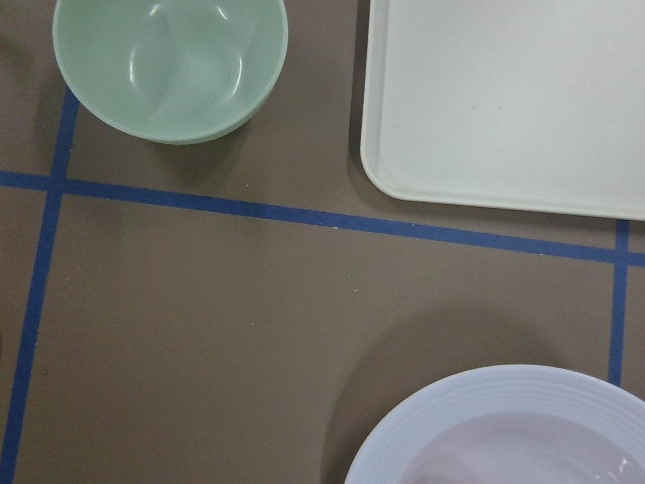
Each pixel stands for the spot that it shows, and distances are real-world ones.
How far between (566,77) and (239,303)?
288 mm

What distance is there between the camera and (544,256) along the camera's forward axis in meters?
0.333

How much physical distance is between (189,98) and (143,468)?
0.245 metres

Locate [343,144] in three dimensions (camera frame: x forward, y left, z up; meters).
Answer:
(0.329, -0.015, 0.070)

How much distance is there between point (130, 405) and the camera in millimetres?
305

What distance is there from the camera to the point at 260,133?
1.070 feet

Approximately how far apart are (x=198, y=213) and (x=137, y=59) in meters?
0.109

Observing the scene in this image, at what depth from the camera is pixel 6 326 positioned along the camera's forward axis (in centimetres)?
30.4

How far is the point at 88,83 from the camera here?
277 mm

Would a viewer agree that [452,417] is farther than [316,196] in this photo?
No

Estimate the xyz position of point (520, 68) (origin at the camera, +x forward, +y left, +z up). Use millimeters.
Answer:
(342, -145, 129)

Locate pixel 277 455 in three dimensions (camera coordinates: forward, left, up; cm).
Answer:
(30.8, 3.0, -13.9)

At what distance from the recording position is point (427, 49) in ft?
1.108

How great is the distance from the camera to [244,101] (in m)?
0.294

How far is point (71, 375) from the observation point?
30.4 cm

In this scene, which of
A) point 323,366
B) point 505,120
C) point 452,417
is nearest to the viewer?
point 452,417

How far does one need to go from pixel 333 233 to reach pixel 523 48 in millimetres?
197

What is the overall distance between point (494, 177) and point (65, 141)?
29.8 centimetres

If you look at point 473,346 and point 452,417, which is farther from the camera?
point 473,346

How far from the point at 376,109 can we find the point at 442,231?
0.097 m

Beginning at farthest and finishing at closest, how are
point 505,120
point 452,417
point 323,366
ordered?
point 505,120 > point 323,366 > point 452,417

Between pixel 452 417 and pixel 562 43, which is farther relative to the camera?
pixel 562 43

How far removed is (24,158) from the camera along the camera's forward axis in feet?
1.033
